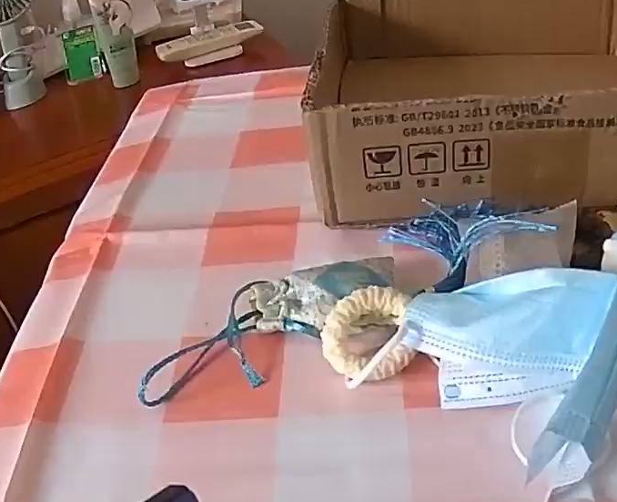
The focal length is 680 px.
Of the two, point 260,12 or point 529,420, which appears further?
point 260,12

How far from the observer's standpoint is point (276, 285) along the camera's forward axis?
330 millimetres

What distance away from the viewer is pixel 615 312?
23.6 cm

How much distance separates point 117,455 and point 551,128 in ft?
0.883

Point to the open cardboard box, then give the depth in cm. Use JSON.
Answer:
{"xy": [523, 104], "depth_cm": 33.5}

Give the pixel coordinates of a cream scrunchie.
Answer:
(364,336)

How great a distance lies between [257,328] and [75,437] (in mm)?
102

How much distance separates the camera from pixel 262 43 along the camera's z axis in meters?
0.849

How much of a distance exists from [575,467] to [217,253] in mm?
244

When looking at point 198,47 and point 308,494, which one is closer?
point 308,494

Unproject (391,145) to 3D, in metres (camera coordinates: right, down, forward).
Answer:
(0.043, -0.056, 0.355)

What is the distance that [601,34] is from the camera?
536 millimetres

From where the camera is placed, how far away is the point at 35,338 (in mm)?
357

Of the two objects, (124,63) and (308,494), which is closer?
(308,494)

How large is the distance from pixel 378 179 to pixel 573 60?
0.284 meters

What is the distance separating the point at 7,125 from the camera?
76.7 centimetres

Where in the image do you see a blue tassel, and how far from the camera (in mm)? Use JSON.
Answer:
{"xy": [464, 231], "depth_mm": 358}

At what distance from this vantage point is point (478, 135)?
34.7 centimetres

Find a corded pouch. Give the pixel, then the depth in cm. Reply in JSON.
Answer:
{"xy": [287, 304], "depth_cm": 32.1}

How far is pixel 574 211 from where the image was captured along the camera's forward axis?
33.7 cm

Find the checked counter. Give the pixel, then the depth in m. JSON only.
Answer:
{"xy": [341, 450], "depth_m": 0.270}

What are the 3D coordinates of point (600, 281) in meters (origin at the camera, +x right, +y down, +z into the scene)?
(0.114, 0.011, 0.250)
